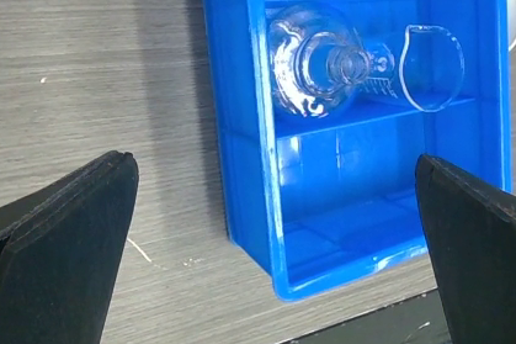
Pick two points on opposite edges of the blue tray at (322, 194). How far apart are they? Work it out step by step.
Physical size ~ 20.7 cm
Opposite edges: (210, 52), (507, 40)
Apparent size = sqrt((507 - 210)**2 + (52 - 40)**2) = 297 px
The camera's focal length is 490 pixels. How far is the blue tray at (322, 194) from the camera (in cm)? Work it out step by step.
Distance from the camera = focal length * physical size / apparent size = 490 * 20.7 / 297 = 34.2 cm
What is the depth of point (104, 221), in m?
0.122
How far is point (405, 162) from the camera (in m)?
0.415
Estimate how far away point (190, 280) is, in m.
0.338
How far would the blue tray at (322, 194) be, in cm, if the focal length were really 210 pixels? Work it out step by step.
Distance from the camera = focal length * physical size / apparent size = 210 * 20.7 / 297 = 14.6 cm
